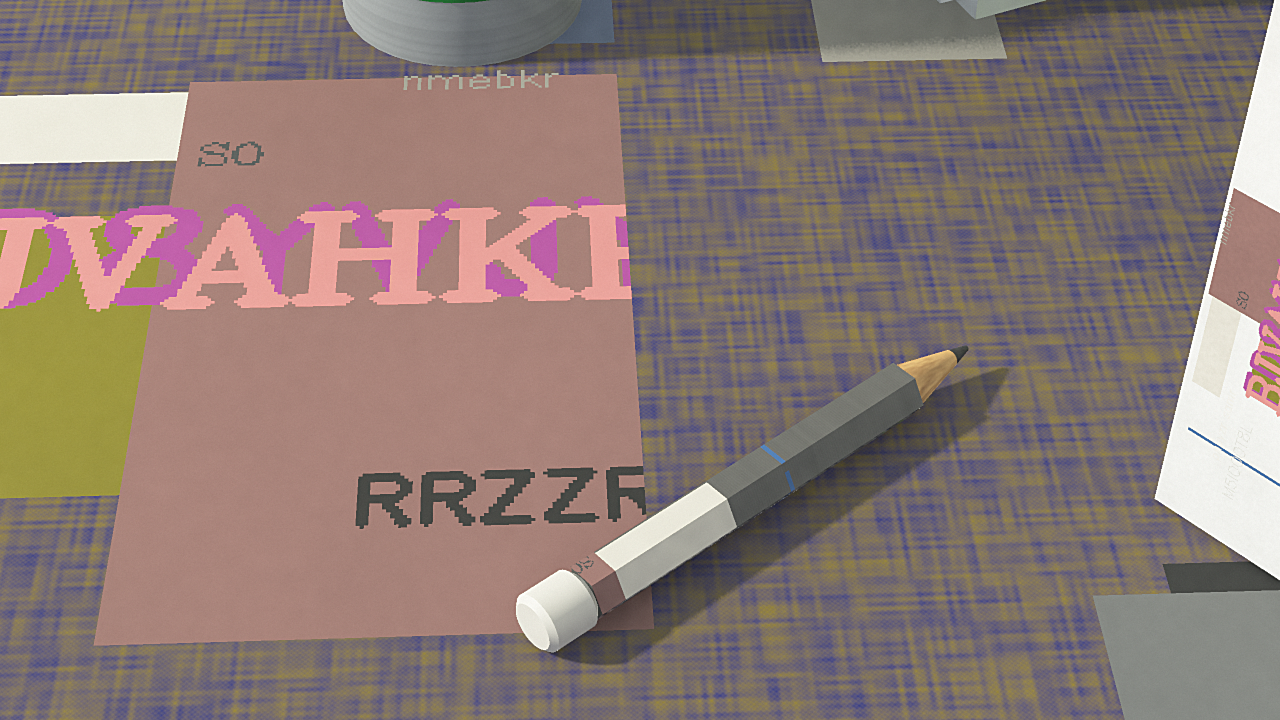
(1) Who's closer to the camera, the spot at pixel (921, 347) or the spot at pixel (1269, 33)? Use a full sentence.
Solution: When the spot at pixel (921, 347) and the spot at pixel (1269, 33) are compared by distance to the camera, the closer is the spot at pixel (1269, 33).
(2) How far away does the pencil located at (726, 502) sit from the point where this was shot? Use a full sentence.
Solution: Seen from the camera, the pencil located at (726, 502) lies at a depth of 343 millimeters.
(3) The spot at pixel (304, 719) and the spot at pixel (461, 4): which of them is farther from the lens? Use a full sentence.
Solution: Of the spot at pixel (304, 719) and the spot at pixel (461, 4), the one farther from the camera is the spot at pixel (461, 4).
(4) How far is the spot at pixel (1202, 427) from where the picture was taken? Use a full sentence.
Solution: The range from the camera to the spot at pixel (1202, 427) is 340 millimeters.
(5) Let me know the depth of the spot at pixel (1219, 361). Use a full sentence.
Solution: The estimated depth of the spot at pixel (1219, 361) from the camera is 330 millimeters.
